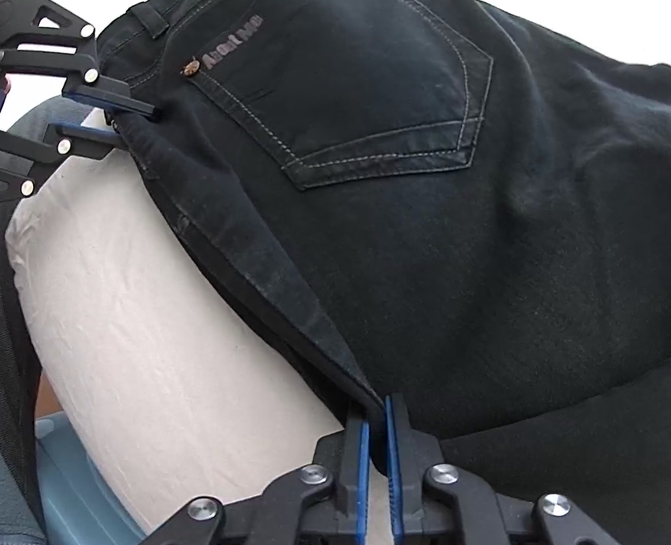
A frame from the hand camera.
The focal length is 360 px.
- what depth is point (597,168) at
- Around 0.138 m.
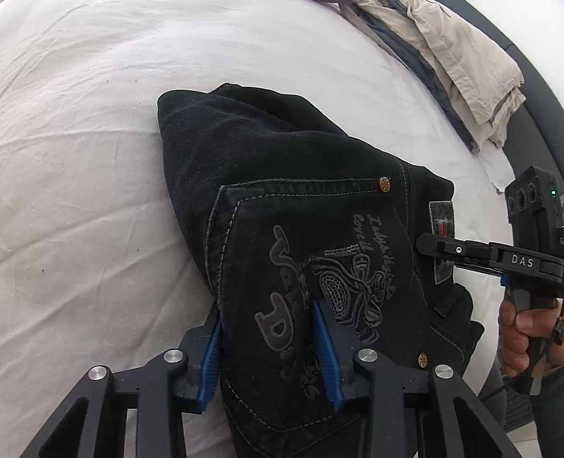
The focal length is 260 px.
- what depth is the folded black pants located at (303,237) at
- Around 0.115 m.
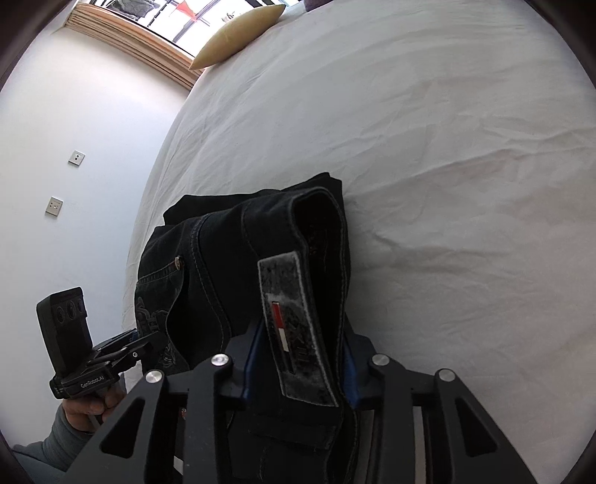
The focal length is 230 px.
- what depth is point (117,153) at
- Around 0.989 m.
